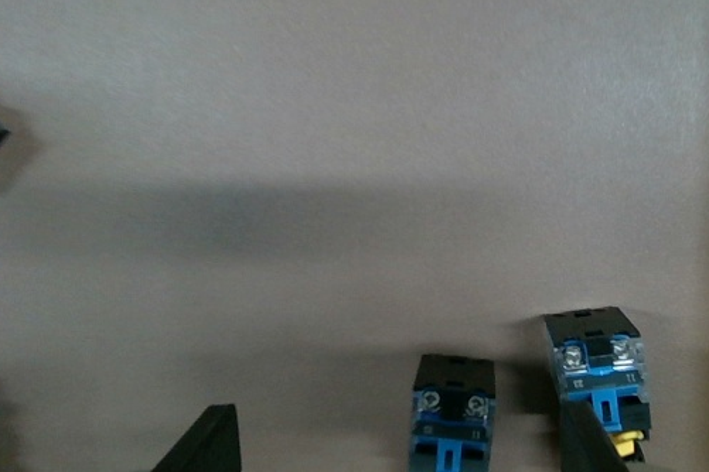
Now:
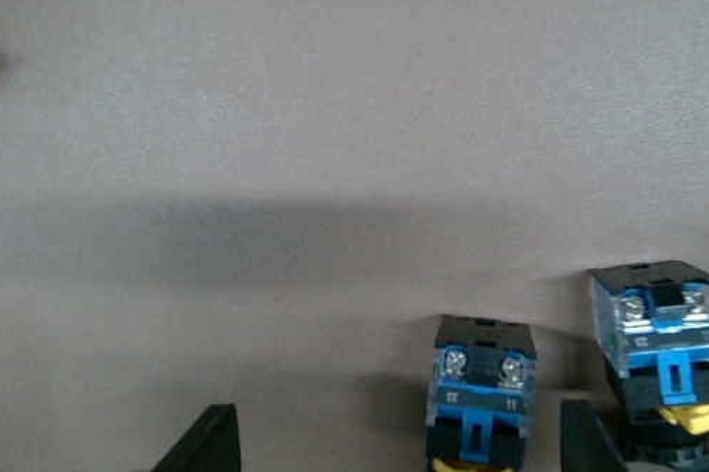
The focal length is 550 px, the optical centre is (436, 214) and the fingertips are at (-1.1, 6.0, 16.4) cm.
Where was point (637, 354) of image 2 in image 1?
[575, 393]
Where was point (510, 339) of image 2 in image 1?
[475, 379]
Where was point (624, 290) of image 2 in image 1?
[564, 342]
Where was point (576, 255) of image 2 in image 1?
[532, 302]
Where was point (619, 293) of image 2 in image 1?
[560, 345]
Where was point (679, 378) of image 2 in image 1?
[609, 410]
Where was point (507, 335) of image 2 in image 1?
[473, 375]
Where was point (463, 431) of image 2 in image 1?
[438, 456]
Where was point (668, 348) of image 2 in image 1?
[600, 388]
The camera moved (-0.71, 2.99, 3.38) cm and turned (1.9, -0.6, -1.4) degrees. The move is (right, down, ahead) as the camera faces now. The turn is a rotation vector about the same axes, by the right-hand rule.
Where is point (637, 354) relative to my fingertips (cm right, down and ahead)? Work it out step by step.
Same point in image 1: (575, 393)
Lens distortion: small
Corrected for the turn = (575, 393) rotated by (-1.9, 0.6, 1.4) degrees = (578, 417)
Parallax in y = 417 - 354 = 63 px
Pixels from centre = 417 - 214 = 203 px
Depth = (focal length * move down - pixels from centre * move ahead) / parallax = (550 * 2.99 - 203 * 3.38) / 63 = (1644.5 - 686.14) / 63 = 958.36 / 63 = 15.2 cm
Right of the camera = (x - centre x) * depth / focal length = (637 - 436) * 15.2 / 550 = 5.6 cm
Down from the camera = (y - centre y) * depth / focal length = (354 - 214) * 15.2 / 550 = 3.9 cm
From the fingertips = (right, down, depth) - fingertips = (5.6, 3.9, 15.2) - (-1.1, 6.0, 16.4) = (6.7, -2.1, -1.2) cm
If I closed now, would that point be between the fingertips? no
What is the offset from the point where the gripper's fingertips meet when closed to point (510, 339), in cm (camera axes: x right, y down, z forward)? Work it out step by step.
Same point in image 1: (475, 379)
Lens distortion: small
Corrected for the turn = (475, 379) rotated by (-1.9, 0.6, 1.4) degrees = (477, 400)
Parallax in y = 400 - 339 = 61 px
Pixels from centre = 400 - 214 = 186 px
Depth = (focal length * move down - pixels from centre * move ahead) / parallax = (550 * 2.99 - 186 * 3.38) / 61 = (1644.5 - 628.68) / 61 = 1015.82 / 61 = 16.7 cm
Right of the camera = (x - centre x) * depth / focal length = (510 - 436) * 16.7 / 550 = 2.2 cm
Down from the camera = (y - centre y) * depth / focal length = (339 - 214) * 16.7 / 550 = 3.8 cm
From the fingertips = (right, down, depth) - fingertips = (2.2, 3.8, 16.7) - (-1.1, 6.0, 16.4) = (3.3, -2.2, 0.3) cm
If I closed now, would that point be between the fingertips? no
